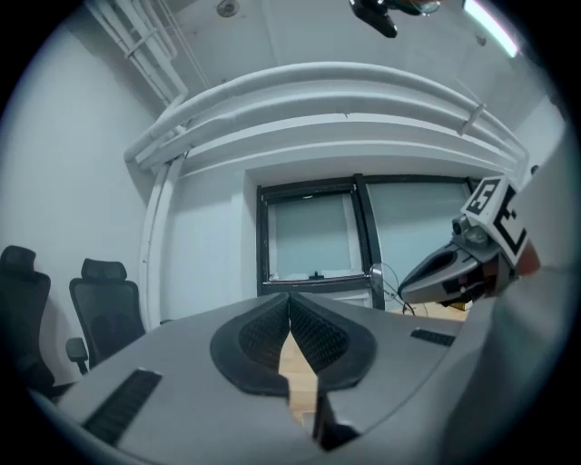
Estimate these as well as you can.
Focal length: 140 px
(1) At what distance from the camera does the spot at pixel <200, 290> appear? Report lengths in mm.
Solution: Looks like 851 mm.
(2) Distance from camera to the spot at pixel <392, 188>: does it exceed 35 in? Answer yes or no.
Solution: yes
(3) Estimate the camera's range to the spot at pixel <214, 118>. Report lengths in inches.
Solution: The spot at pixel <214, 118> sits about 28.9 in away.
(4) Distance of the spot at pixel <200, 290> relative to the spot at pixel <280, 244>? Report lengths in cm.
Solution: That's roughly 73.6 cm.
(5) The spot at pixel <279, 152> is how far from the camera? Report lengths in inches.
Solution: Maybe 39.6 in.
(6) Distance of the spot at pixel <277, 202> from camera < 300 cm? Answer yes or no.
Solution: yes
